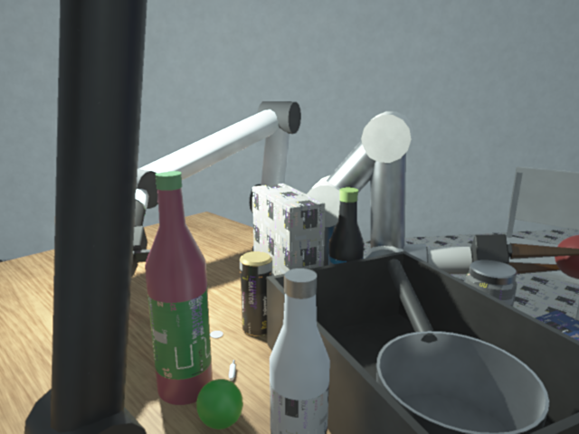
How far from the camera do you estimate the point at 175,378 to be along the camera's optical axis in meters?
0.55

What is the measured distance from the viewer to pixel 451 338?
1.825 ft

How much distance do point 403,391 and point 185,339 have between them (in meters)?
0.29

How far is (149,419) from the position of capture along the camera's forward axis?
537 mm

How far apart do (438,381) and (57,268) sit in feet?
1.65

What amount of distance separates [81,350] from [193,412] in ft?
1.16

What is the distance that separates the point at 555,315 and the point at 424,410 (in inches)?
11.64

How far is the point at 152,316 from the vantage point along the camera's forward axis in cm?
53.5

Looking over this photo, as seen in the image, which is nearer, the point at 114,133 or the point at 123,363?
the point at 114,133

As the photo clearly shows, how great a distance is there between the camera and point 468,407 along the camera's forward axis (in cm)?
56.1

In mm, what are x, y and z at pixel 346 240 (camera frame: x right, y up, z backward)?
(93, -40, -724)

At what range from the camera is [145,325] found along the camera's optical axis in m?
0.74

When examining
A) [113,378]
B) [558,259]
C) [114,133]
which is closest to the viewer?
[114,133]

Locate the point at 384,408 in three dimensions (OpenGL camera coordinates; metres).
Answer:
(0.088, -0.180, -0.411)

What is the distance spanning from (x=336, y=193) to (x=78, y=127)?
61.1 cm

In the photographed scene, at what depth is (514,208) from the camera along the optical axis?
2376 millimetres

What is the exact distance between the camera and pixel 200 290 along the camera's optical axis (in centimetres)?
53.4

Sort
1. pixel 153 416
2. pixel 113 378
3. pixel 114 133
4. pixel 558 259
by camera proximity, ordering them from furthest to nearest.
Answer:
pixel 558 259
pixel 153 416
pixel 113 378
pixel 114 133

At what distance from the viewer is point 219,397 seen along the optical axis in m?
0.50

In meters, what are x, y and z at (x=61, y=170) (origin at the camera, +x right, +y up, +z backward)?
(-0.123, 0.025, -0.227)

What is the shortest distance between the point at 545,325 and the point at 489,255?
0.684ft
